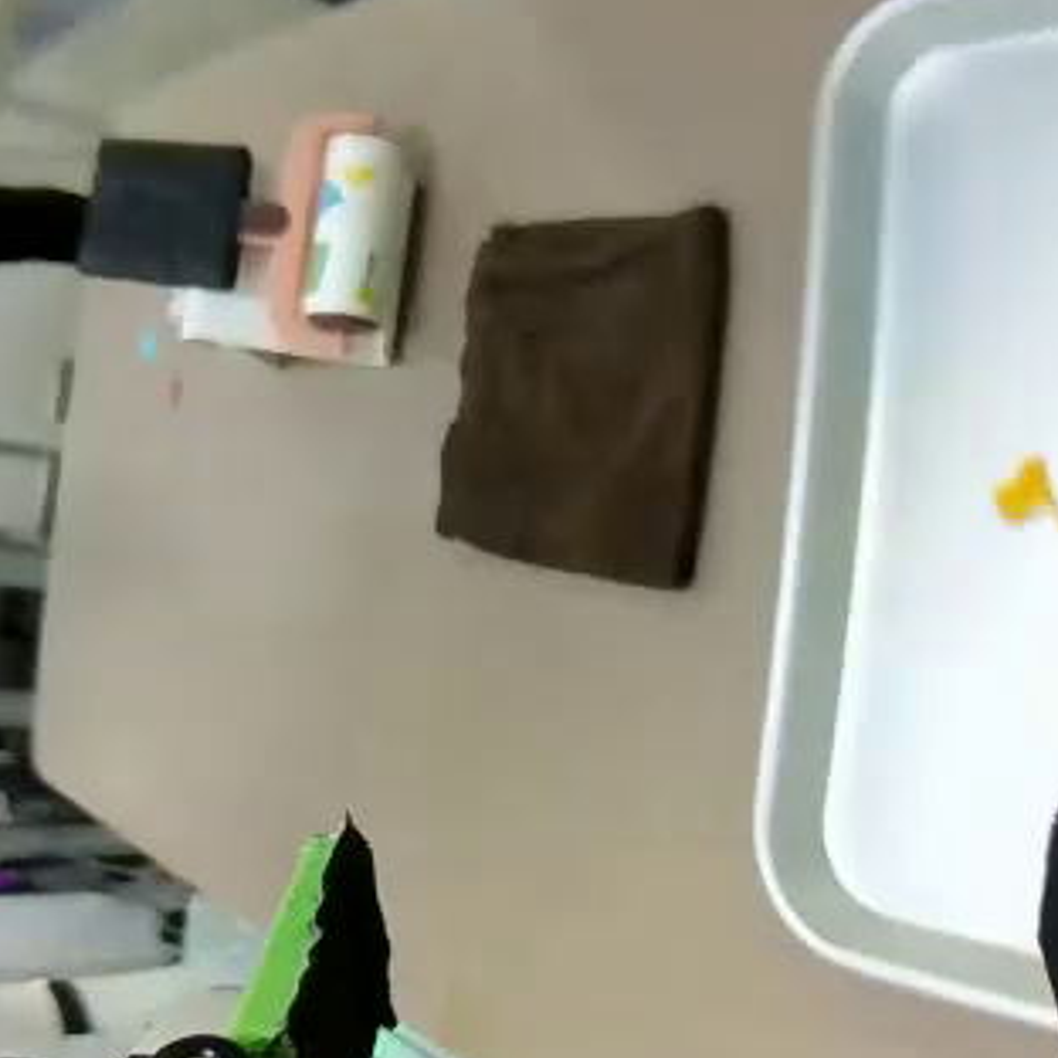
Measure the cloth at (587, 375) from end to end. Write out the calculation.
Actual size: about 16.0 cm
Edge pixels: (561, 569), (608, 220)
Size in pixels = sqrt((608 - 561)^2 + (569 - 220)^2) = 352 px
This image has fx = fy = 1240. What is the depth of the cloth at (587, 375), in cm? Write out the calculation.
Distance = focal length * actual size / size in pixels = 1240 * 16.0 / 352 = 56.4 cm
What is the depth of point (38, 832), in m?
2.244
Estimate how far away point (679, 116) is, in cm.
53.5
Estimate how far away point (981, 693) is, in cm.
39.8
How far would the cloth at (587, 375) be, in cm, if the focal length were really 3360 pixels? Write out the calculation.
Distance = focal length * actual size / size in pixels = 3360 * 16.0 / 352 = 152.7 cm
